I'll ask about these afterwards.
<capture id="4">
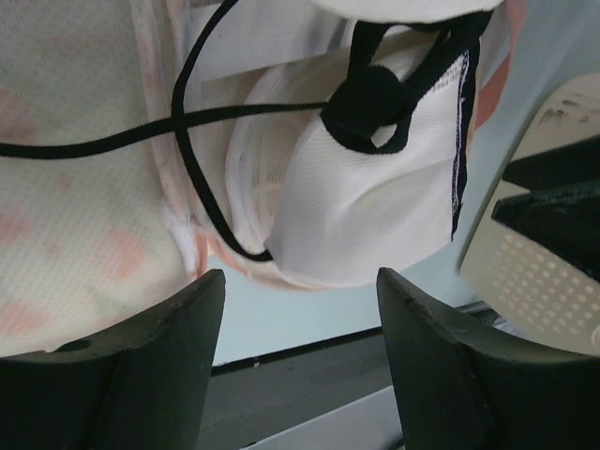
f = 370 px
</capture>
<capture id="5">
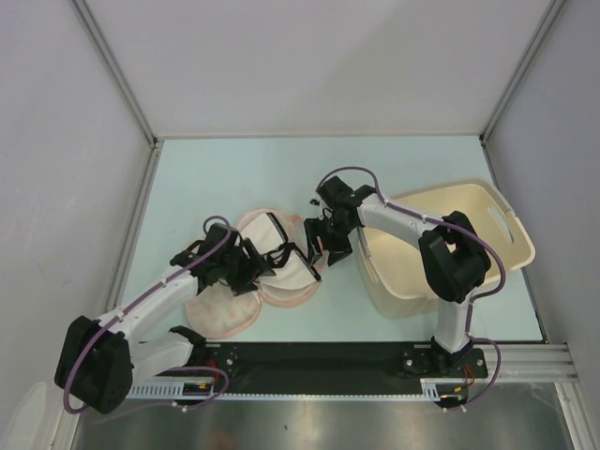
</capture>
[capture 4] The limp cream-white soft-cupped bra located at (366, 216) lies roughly 2 inches from the fingertips.
